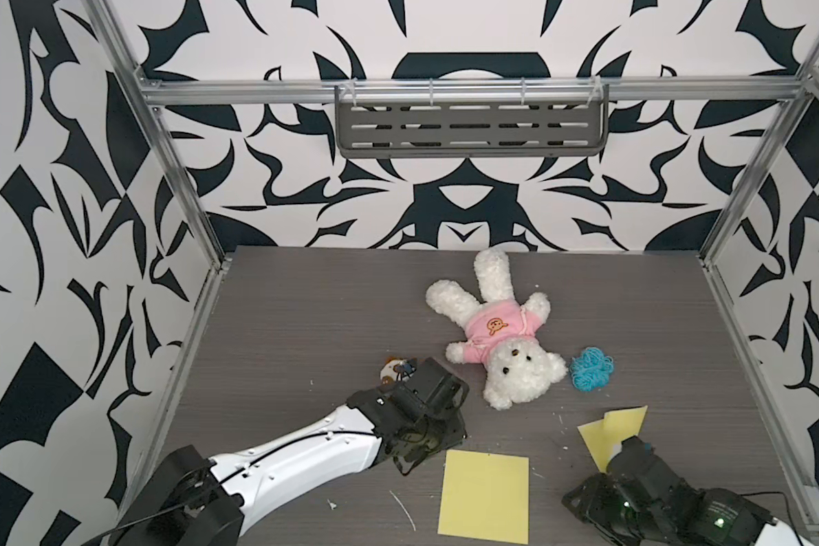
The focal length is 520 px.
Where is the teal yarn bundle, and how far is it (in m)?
(591, 371), 1.000 m
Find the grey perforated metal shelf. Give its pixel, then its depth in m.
(428, 119), 0.968 m
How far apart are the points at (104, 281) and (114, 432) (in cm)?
26.1
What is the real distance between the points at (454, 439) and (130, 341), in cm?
63.0
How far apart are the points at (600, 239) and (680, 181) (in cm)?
21.2
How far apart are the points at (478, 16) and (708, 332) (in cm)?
77.7
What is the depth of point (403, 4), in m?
0.845
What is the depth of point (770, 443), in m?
0.948
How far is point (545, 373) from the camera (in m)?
0.942
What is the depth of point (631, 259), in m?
1.259
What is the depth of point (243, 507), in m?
0.444
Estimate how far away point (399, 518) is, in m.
0.857
